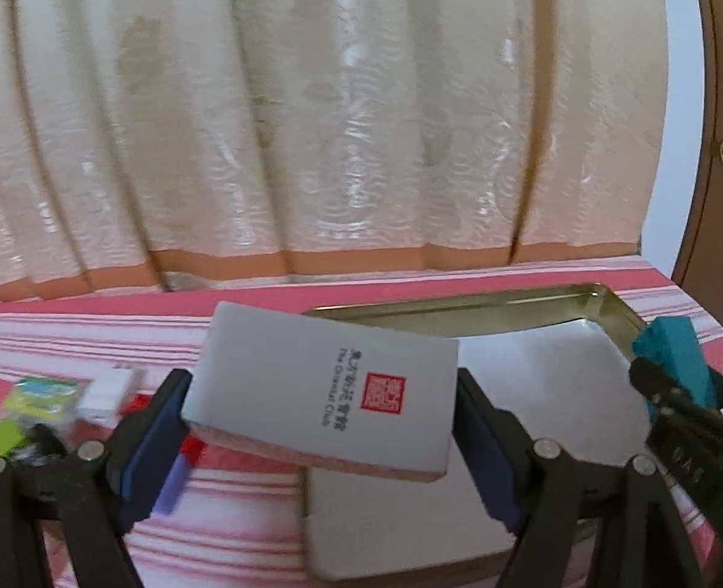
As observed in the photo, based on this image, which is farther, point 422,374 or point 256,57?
point 256,57

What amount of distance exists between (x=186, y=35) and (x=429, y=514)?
1.303ft

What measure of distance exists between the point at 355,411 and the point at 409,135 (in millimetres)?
301

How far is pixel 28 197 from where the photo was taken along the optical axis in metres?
0.279

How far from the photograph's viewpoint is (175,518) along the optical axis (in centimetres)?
17.5

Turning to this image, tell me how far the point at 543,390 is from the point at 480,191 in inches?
8.80

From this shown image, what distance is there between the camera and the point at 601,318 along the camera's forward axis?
1.020 ft

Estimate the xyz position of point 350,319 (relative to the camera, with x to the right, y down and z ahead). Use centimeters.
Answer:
(-0.8, 2.0, 29.1)

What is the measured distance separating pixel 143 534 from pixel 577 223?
543mm

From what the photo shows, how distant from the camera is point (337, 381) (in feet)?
0.322

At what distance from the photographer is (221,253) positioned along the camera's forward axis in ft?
1.245

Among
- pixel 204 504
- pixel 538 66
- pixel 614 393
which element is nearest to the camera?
pixel 204 504

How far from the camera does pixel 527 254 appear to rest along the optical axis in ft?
1.440

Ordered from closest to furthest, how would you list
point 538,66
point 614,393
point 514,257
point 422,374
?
point 422,374
point 614,393
point 538,66
point 514,257

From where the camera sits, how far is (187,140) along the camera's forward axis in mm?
301

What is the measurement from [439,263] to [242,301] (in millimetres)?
227

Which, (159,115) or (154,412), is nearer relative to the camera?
(154,412)

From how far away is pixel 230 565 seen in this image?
15.6 cm

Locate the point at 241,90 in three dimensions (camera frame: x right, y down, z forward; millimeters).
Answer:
(-103, -181, 286)

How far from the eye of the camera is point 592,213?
0.423m

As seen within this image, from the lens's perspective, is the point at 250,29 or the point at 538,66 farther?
the point at 538,66

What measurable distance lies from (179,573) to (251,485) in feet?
0.246

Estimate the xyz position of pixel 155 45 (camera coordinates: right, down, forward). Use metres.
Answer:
(-0.179, -0.224, 0.243)
